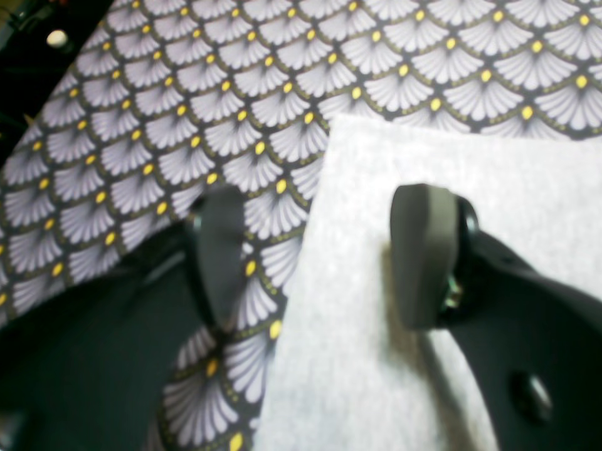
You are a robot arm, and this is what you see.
Has point 561,260 got more than 20 centimeters of space between it and the camera? Reply YES or NO.
Answer: NO
How far is point 538,290 from where the picture was taken (centimeters)? A rough figure will do. Digits only.
Answer: 6
From the camera's viewpoint, is point 307,274 closer in than point 501,308? Reply YES or NO.
Answer: NO
